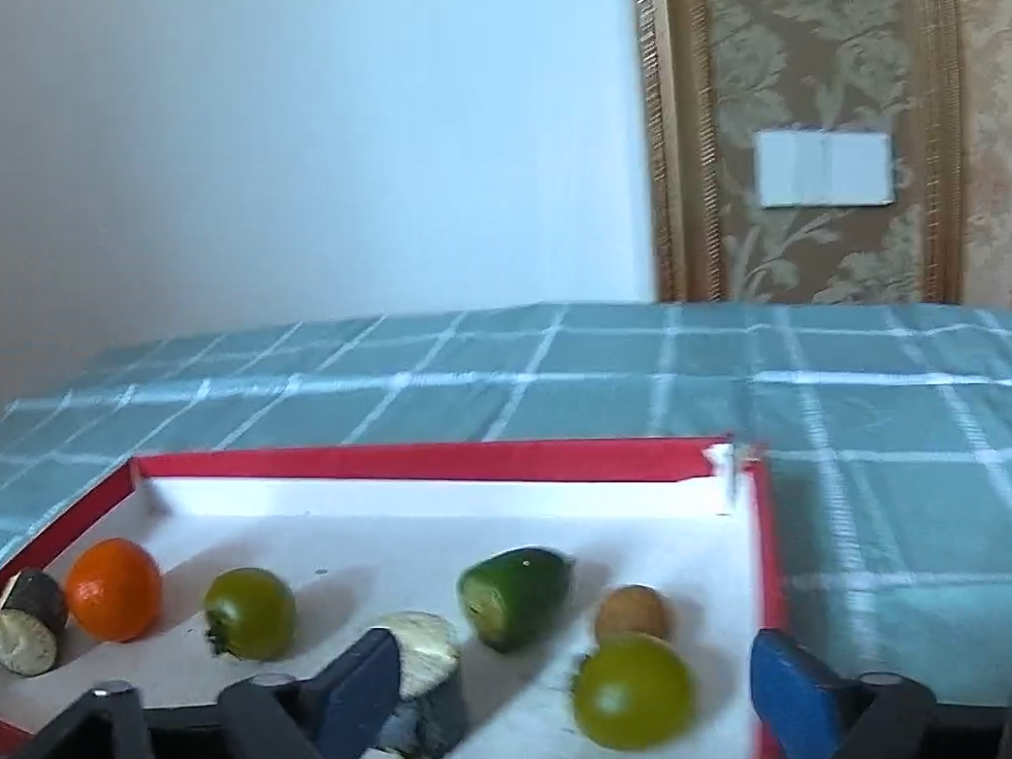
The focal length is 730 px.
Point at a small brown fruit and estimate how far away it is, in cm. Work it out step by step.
Location: (631, 613)
Edge pixels: (596, 615), (672, 611)
Span in pixels = √((672 - 596)² + (615 - 611)²) = 76 px
True span ≈ 2.4 cm
Distance from the camera = focal length · true span / span in pixels = 730 · 2.4 / 76 = 23.1 cm
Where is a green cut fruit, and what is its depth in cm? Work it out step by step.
Location: (514, 599)
Edge pixels: (465, 618), (571, 578)
Span in pixels = √((571 - 465)² + (618 - 578)²) = 113 px
True span ≈ 3.8 cm
Distance from the camera = focal length · true span / span in pixels = 730 · 3.8 / 113 = 24.5 cm
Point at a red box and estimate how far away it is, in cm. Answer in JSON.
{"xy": [765, 521], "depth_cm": 24.0}
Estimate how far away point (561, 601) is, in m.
0.241
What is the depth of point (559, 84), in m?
0.779
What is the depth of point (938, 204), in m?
0.798
